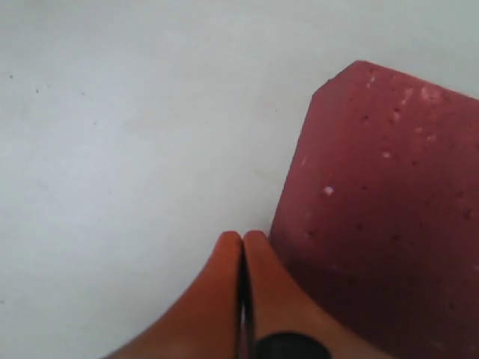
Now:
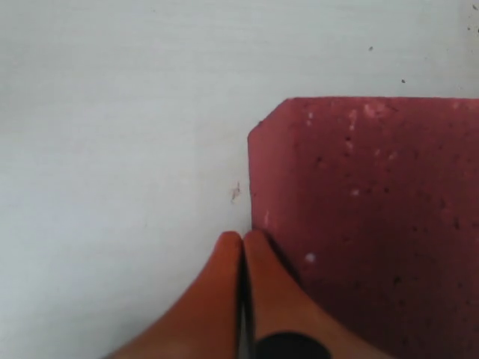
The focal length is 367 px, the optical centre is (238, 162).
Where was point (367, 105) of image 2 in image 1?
moved
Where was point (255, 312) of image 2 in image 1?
on the gripper
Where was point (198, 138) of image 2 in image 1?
out of view
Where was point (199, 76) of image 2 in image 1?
out of view
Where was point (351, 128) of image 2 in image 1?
moved
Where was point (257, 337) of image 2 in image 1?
on the gripper
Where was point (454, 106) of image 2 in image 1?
out of view
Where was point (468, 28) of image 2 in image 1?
out of view
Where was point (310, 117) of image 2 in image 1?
moved
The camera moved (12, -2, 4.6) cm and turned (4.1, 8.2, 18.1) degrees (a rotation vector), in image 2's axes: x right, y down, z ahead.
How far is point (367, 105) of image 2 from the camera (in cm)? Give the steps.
In image 1: it moved, so can't triangulate
Depth by eye: about 10.3 cm
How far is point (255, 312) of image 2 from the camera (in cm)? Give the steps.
In image 1: it moves with the camera, so can't triangulate
Depth by eye: about 7.3 cm
